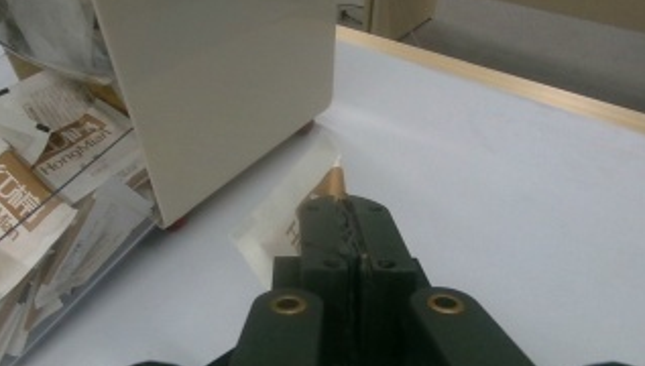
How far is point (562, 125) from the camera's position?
0.34 metres

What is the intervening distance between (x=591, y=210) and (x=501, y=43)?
65.90 inches

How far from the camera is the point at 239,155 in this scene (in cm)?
25.6

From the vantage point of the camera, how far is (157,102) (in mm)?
192

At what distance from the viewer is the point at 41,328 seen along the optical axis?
0.622 ft

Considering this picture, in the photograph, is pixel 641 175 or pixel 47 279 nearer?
pixel 47 279

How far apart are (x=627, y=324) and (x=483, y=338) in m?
0.21

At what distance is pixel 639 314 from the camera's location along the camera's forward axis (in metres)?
0.23

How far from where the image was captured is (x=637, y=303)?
22.9 cm

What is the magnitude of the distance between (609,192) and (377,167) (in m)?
0.15

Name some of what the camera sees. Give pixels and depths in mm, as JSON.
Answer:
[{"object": "box", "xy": [216, 70], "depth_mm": 214}]

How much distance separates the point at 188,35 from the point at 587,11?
1.34 m

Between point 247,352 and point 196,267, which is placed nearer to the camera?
point 247,352

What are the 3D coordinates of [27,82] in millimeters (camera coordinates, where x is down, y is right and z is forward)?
(-57, -168, 243)

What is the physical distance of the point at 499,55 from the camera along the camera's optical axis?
175.8 cm

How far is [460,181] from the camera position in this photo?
0.960 feet

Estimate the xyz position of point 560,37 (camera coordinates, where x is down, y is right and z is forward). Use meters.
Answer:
(-0.530, 0.867, 1.680)

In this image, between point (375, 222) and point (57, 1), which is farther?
point (57, 1)
